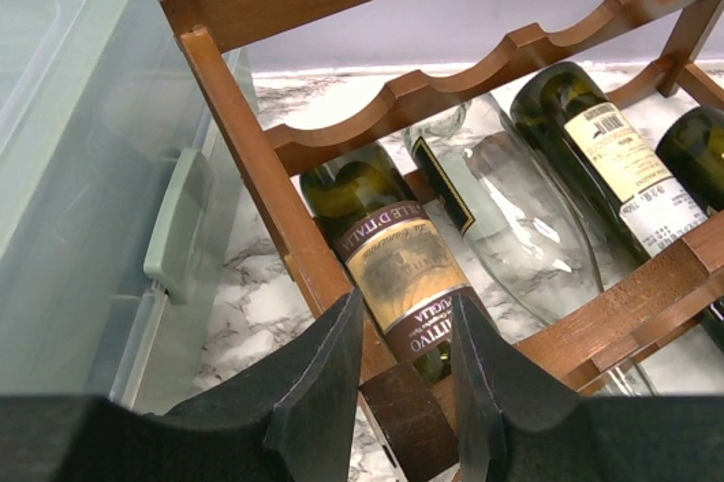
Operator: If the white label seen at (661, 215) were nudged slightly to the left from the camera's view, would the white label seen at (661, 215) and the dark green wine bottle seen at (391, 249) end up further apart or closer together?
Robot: closer together
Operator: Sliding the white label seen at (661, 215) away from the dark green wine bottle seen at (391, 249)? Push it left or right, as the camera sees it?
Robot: right
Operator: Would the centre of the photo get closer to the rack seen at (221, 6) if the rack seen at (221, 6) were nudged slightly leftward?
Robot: no
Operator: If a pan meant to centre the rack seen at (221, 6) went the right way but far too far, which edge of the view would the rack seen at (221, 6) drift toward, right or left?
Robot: right
